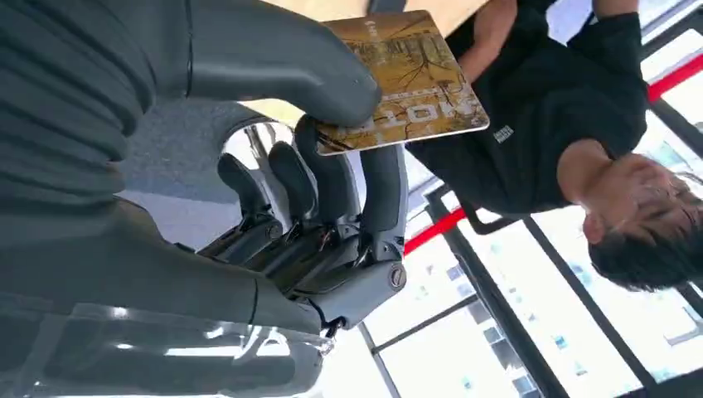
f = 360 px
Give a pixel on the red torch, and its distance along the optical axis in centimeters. I don't see a red torch.
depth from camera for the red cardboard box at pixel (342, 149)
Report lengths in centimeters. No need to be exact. I can't tell, because I don't see any red cardboard box.
Are the camera and pixel (591, 127) less than 110 cm apart? Yes
